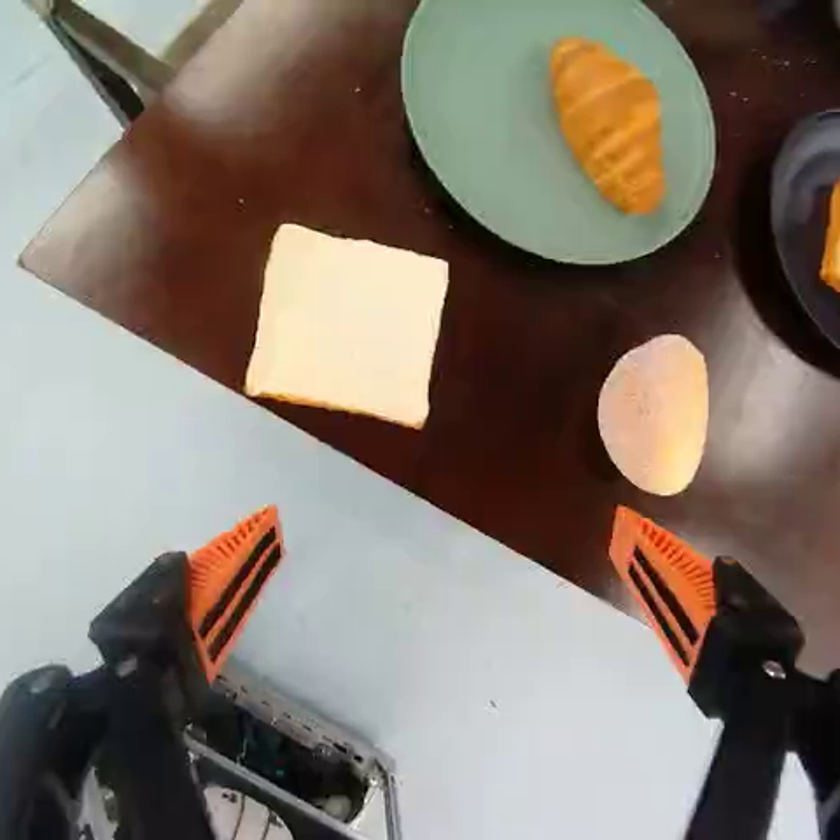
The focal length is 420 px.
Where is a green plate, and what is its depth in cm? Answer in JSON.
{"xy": [483, 149], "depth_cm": 30.4}
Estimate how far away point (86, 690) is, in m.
0.101
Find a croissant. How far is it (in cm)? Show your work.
Location: (609, 125)
Edge pixels: (598, 43), (619, 208)
Span in the image = sqrt((619 - 598)**2 + (208 - 43)**2) = 166 px
Real span ~ 11.4 cm
Distance from the camera = focal length * real span / span in the image = 420 * 11.4 / 166 = 28.8 cm
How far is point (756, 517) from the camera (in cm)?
32.5
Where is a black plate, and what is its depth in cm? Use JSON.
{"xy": [809, 296], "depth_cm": 34.6}
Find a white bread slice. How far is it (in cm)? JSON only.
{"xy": [349, 328], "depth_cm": 26.0}
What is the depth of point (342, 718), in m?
0.940
